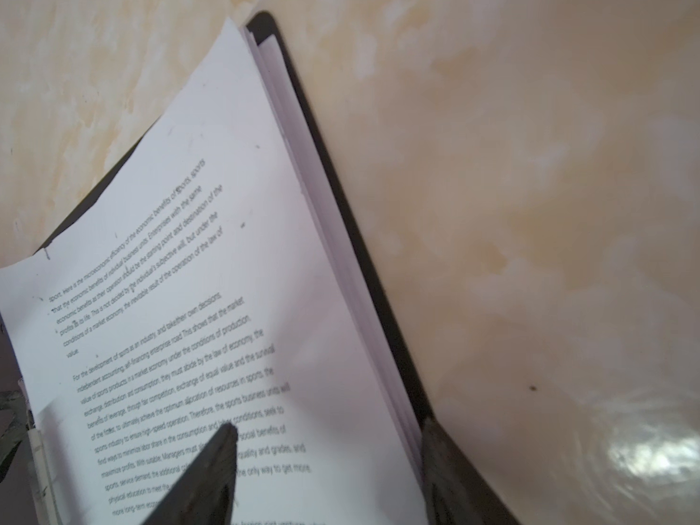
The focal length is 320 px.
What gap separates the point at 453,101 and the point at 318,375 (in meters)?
0.091

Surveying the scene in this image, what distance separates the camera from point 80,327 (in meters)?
0.166

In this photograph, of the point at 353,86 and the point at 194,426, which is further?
the point at 194,426

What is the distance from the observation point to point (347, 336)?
0.105 m

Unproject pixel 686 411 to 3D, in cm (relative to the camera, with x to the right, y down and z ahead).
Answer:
(7.5, 3.1, 7.8)

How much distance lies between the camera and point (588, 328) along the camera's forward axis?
84mm

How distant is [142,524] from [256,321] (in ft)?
0.215

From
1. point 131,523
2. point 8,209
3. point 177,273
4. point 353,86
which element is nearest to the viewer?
point 353,86

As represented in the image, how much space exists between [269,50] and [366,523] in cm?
15.7

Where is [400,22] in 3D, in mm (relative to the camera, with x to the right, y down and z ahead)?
(15, -68, 97)

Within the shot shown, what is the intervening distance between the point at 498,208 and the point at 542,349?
1.44 inches

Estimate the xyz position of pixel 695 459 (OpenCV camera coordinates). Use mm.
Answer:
(77, 41, 78)

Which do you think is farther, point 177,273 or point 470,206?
point 177,273

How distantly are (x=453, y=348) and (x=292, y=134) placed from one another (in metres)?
0.085

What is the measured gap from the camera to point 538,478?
9.0 cm

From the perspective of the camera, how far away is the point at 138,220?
14.3 cm

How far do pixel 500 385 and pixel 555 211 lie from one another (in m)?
0.046

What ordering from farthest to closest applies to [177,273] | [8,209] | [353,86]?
[8,209]
[177,273]
[353,86]

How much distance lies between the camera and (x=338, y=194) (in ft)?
0.351

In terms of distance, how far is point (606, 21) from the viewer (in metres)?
0.079

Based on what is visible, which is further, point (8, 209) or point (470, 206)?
point (8, 209)

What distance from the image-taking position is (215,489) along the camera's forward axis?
7.4cm

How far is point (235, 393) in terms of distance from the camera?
12.4 cm
